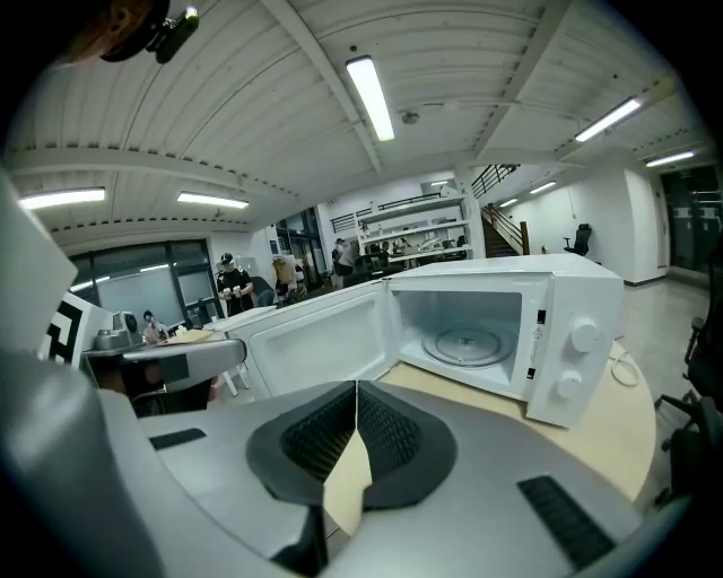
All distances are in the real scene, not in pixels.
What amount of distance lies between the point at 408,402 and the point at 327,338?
0.950 feet

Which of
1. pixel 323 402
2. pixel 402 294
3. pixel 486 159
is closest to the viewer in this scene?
pixel 323 402

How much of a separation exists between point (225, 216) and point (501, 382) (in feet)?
15.857

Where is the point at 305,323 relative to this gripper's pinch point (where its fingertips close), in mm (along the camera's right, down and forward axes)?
(-90, -3, 204)

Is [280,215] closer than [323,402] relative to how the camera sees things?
No

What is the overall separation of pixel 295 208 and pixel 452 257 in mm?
3730

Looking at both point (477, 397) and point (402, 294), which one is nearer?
point (477, 397)

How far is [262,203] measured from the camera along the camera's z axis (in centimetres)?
322.6

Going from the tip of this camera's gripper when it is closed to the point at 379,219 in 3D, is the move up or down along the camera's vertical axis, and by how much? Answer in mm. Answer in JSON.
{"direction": "up", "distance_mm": 1516}

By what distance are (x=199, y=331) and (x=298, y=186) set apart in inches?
124.89

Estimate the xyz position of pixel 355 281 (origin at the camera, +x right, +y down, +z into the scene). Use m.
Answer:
(-0.017, -0.124, 1.395)

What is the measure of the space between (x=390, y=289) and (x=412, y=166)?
11.939 ft

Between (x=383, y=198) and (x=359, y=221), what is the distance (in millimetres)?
2270

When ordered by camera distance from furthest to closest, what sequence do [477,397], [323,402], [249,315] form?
1. [249,315]
2. [477,397]
3. [323,402]

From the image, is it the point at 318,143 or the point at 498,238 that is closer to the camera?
the point at 318,143

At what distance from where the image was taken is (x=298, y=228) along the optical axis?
5289 mm

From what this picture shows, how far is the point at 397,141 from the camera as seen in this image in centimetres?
217.1

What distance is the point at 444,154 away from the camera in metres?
2.532

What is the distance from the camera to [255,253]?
4277 millimetres

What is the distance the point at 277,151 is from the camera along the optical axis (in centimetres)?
187.9

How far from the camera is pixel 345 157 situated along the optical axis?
2448 millimetres

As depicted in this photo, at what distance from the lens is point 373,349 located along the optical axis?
42.3cm

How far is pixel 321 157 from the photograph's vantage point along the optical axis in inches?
91.26

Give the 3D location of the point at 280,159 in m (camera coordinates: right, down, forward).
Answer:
(-1.176, -2.112, 2.085)

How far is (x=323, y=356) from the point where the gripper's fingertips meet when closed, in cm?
25.7

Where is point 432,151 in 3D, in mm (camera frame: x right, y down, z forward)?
(1411, -2742, 2505)

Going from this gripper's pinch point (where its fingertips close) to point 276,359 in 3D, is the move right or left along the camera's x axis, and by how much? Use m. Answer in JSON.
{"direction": "left", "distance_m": 0.140}
